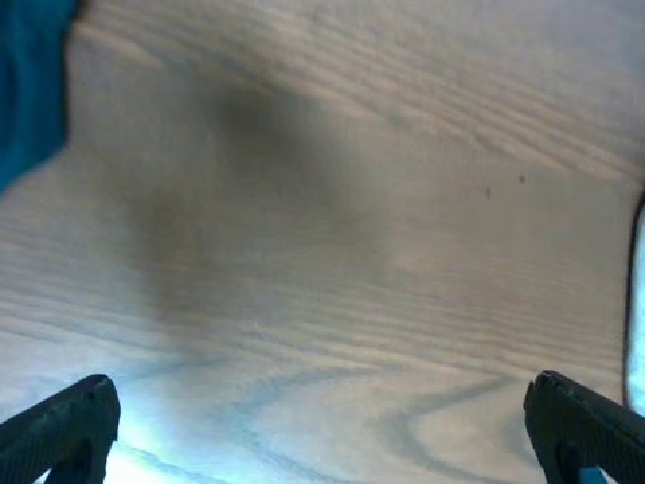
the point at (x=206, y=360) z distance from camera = 10.4 in
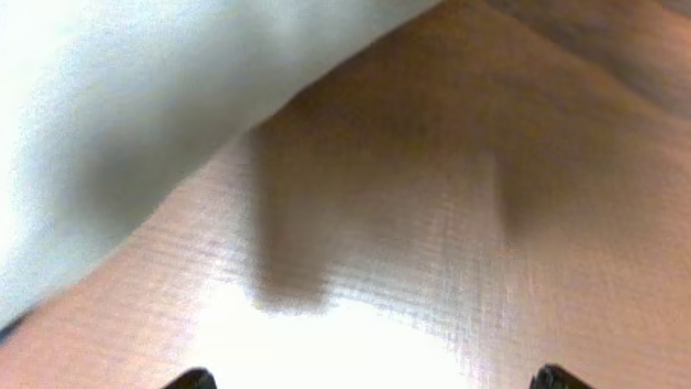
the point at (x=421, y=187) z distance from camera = 4.9 in
